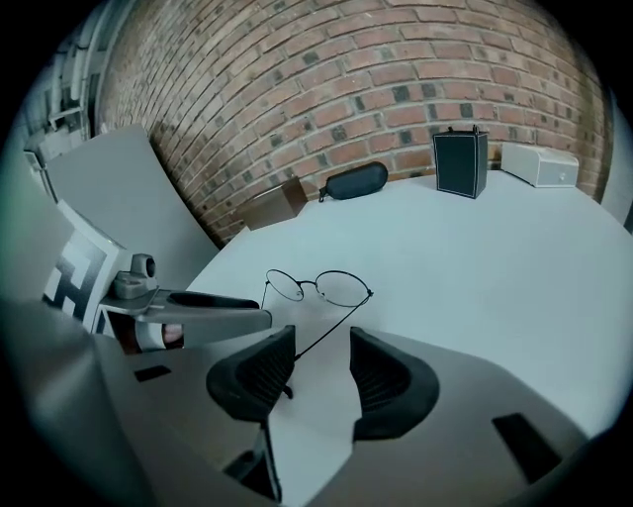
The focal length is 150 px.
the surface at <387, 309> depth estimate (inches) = 5.5
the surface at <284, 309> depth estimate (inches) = 7.5
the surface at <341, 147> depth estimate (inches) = 14.6
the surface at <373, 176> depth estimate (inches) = 12.6
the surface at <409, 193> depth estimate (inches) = 11.6
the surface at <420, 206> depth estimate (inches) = 9.6
